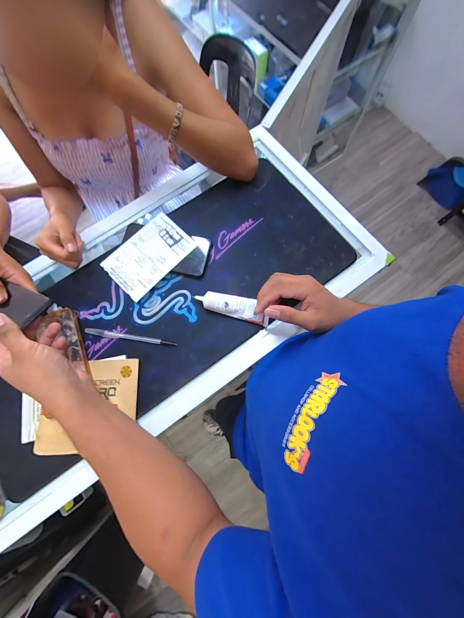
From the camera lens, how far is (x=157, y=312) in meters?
0.412

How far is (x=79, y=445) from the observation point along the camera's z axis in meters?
0.271

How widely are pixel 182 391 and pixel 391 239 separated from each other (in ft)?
5.656

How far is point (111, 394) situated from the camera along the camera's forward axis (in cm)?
37.6

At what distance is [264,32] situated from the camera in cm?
91.0

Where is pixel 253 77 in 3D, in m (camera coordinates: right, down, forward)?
(0.092, -0.995, 0.974)

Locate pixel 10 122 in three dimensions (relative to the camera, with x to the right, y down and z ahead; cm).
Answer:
(-40.4, -34.1, 41.9)

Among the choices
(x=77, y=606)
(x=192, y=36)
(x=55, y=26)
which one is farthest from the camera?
(x=192, y=36)

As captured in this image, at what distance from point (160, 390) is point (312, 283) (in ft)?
0.963

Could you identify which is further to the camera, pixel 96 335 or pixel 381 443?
pixel 96 335

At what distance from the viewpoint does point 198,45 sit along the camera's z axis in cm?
121.9

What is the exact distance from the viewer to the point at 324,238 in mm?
428

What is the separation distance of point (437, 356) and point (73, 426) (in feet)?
1.213

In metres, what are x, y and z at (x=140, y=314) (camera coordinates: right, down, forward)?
(-0.164, 0.010, 0.413)

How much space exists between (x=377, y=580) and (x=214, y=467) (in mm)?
1352

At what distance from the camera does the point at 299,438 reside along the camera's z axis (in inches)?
7.71

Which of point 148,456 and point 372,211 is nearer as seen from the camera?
point 148,456

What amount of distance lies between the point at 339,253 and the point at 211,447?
126.7cm

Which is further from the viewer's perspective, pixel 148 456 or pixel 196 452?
pixel 196 452

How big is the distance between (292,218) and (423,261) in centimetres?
148.0

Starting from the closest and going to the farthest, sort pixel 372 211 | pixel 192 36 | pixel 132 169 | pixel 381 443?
pixel 381 443 → pixel 132 169 → pixel 192 36 → pixel 372 211

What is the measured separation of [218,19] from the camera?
1039 mm

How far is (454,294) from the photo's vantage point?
23.7 cm
